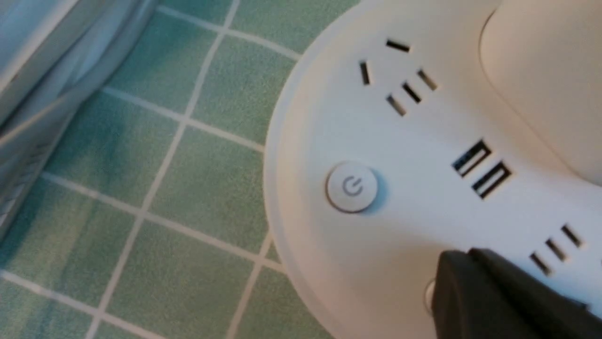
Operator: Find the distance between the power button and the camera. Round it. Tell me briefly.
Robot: Approximately 12cm.
